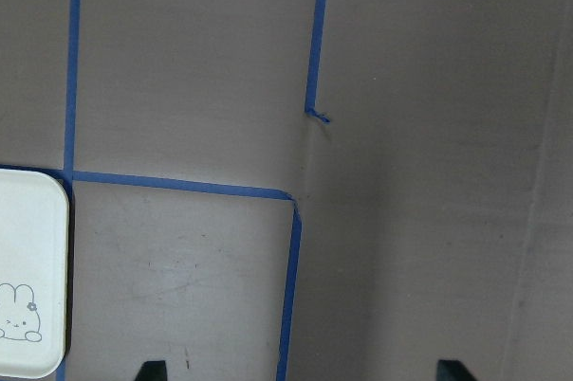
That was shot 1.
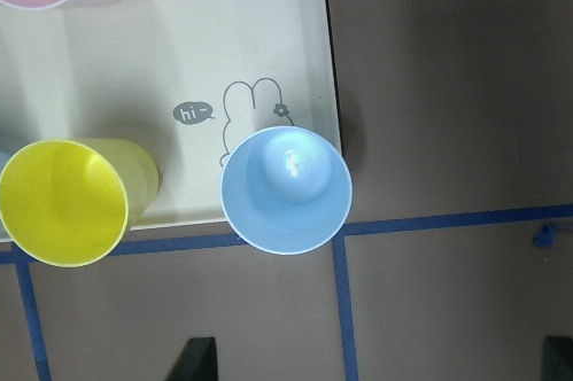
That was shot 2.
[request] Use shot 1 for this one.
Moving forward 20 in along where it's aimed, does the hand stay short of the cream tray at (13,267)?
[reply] no
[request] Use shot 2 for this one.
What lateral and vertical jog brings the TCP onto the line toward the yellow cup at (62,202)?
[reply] 7.7 in left and 0.3 in up
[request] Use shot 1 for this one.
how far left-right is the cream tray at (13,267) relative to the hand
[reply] 11.3 in left
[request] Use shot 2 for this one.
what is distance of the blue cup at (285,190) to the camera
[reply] 14.6 in
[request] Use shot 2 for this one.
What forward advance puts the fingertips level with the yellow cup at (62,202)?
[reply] 7.5 in
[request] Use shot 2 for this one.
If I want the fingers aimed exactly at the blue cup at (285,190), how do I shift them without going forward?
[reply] 2.1 in left and 0.4 in up
